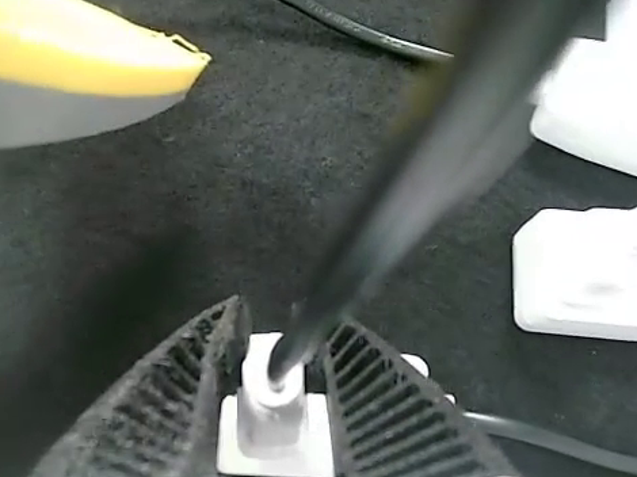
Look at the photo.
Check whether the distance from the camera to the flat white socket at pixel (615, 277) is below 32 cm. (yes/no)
Yes
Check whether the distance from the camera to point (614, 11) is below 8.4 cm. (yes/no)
No
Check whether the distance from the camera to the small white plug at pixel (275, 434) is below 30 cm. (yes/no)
Yes
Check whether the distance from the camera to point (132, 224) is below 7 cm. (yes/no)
No
